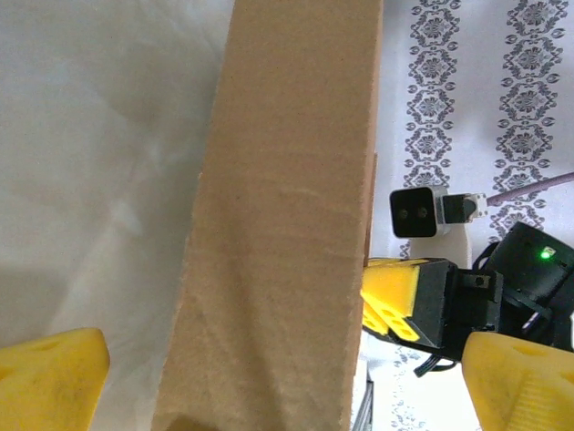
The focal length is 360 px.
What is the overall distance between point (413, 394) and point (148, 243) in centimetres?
65.3

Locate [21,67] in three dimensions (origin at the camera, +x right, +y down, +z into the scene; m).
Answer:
(-0.064, -0.036, 0.084)

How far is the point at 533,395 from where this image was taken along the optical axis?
0.070 meters

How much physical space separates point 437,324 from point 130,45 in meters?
0.227

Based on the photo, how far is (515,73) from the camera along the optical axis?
52.5 cm

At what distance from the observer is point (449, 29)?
55.1 cm

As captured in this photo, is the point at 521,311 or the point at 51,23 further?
the point at 521,311

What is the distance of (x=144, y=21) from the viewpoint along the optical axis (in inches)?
4.66

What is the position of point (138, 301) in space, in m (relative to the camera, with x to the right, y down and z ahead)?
(-0.052, 0.030, 0.123)

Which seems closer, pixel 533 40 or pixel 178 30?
pixel 178 30

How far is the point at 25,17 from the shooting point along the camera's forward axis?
0.279ft

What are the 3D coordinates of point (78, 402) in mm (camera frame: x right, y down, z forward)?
(-49, 44, 82)

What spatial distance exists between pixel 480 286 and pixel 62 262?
24.9 cm

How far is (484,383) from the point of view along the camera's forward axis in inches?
3.36

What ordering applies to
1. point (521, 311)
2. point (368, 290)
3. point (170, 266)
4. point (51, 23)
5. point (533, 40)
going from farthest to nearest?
point (533, 40), point (521, 311), point (368, 290), point (170, 266), point (51, 23)

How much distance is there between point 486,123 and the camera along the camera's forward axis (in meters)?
0.546

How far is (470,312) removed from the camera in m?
0.240

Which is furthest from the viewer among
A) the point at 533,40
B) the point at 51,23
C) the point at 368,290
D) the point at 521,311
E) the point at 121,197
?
the point at 533,40

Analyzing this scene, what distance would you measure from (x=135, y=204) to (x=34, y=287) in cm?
4.0

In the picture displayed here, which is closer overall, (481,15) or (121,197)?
(121,197)

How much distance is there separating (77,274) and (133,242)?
0.072 ft

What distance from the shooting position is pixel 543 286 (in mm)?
289

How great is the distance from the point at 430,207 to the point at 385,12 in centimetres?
44.3
